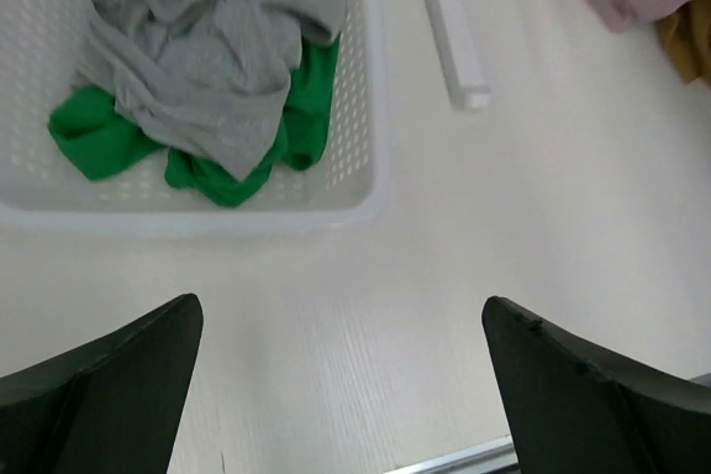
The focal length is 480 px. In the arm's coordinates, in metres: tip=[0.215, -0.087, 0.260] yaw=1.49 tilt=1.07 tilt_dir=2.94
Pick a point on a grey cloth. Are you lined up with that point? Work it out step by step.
Grey cloth: pixel (198, 25)
Spot straight below the gripper: (279, 324)
Error right in the image ≈ -0.069 m
Error up in the image ≈ 0.179 m
Image right, in the arm's axes = (cos(yaw), sin(yaw)) = (cos(1.49), sin(1.49)) = (0.081, 0.997)
Image up, in the arm's axes = (-sin(yaw), cos(yaw)) = (-0.997, 0.081)
Move = error right × image right + error up × image up = -0.069 × (0.081, 0.997) + 0.179 × (-0.997, 0.081) = (-0.184, -0.054) m
New position = tip + move = (0.215, -0.087) + (-0.184, -0.054) = (0.031, -0.141) m
Distance to move = √((-0.184)² + (-0.054)²) = 0.192 m
Lined up (within 0.02 m)? 0.192 ≥ 0.02, so no
